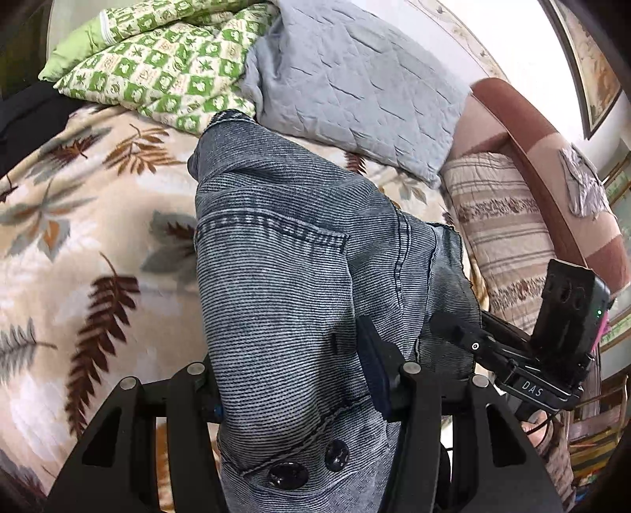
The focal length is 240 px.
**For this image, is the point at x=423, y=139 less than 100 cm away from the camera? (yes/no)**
Yes.

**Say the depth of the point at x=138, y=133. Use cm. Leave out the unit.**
29.9

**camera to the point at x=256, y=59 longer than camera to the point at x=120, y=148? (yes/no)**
Yes.

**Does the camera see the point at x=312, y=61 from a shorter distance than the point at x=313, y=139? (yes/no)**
Yes.

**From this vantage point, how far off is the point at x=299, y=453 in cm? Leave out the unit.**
7.0

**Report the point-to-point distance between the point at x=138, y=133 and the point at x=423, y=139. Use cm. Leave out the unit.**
65.6

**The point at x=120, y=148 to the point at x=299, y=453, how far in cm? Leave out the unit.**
43.4

